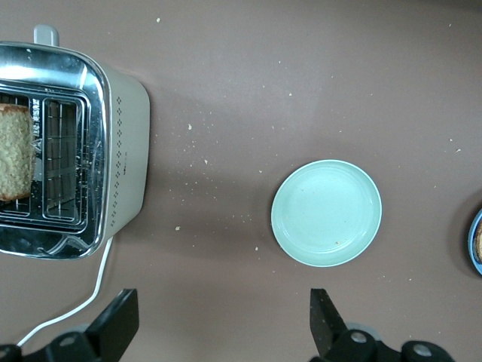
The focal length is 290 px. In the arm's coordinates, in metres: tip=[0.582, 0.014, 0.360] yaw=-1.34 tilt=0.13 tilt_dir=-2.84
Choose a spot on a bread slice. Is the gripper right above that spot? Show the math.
Bread slice: at (17, 152)
Going straight down, the gripper lands at: (235, 175)
Offset right in the image ≈ -0.242 m
Offset up in the image ≈ 0.067 m
Image right, in the arm's axes = (cos(yaw), sin(yaw)) = (cos(-1.34), sin(-1.34)) = (0.229, -0.973)
Image up, in the arm's axes = (-sin(yaw), cos(yaw)) = (0.973, 0.229)
Move = offset right · image right + offset up · image up = -0.242 · (0.229, -0.973) + 0.067 · (0.973, 0.229) = (0.010, 0.251) m
Target = tip + move = (0.582, 0.014) + (0.010, 0.251) = (0.592, 0.265) m
Length of the move = √(0.010² + 0.251²) = 0.251 m
Lined up (within 0.02 m)? 0.251 ≥ 0.02, so no
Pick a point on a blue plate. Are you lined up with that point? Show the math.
Blue plate: at (327, 207)
Going straight down, the gripper lands at: (235, 175)
Offset right in the image ≈ 0.166 m
Offset up in the image ≈ -0.062 m
Image right, in the arm's axes = (cos(yaw), sin(yaw)) = (cos(-1.34), sin(-1.34)) = (0.229, -0.973)
Image up, in the arm's axes = (-sin(yaw), cos(yaw)) = (0.973, 0.229)
Move = offset right · image right + offset up · image up = 0.166 · (0.229, -0.973) + (-0.062) · (0.973, 0.229) = (-0.022, -0.176) m
Target = tip + move = (0.582, 0.014) + (-0.022, -0.176) = (0.560, -0.162) m
Length of the move = √((-0.022)² + (-0.176)²) = 0.177 m
Lined up (within 0.02 m)? 0.177 ≥ 0.02, so no
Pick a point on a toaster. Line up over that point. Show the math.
Toaster: at (89, 109)
Going straight down, the gripper lands at: (235, 175)
Offset right in the image ≈ -0.156 m
Offset up in the image ≈ 0.112 m
Image right, in the arm's axes = (cos(yaw), sin(yaw)) = (cos(-1.34), sin(-1.34)) = (0.229, -0.973)
Image up, in the arm's axes = (-sin(yaw), cos(yaw)) = (0.973, 0.229)
Move = offset right · image right + offset up · image up = -0.156 · (0.229, -0.973) + 0.112 · (0.973, 0.229) = (0.073, 0.177) m
Target = tip + move = (0.582, 0.014) + (0.073, 0.177) = (0.655, 0.191) m
Length of the move = √(0.073² + 0.177²) = 0.191 m
Lined up before the move (within 0.02 m)? 0.191 ≥ 0.02, so no
